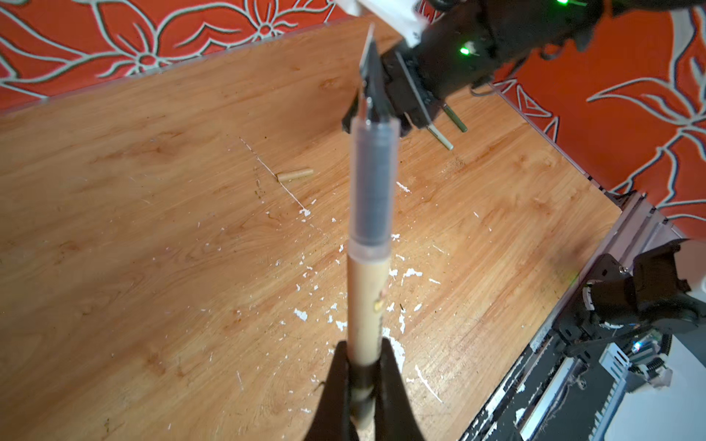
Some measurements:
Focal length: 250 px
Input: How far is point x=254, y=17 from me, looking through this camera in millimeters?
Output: 514 millimetres
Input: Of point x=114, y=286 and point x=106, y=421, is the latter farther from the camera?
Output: no
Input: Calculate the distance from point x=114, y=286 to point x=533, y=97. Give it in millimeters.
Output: 884 millimetres
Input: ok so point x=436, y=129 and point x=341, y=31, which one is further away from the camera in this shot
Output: point x=341, y=31
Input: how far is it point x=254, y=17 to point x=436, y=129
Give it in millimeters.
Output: 436 millimetres
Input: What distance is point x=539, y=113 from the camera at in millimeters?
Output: 632 millimetres
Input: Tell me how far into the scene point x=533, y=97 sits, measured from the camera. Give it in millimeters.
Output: 626 millimetres
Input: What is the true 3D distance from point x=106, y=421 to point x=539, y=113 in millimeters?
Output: 924 millimetres
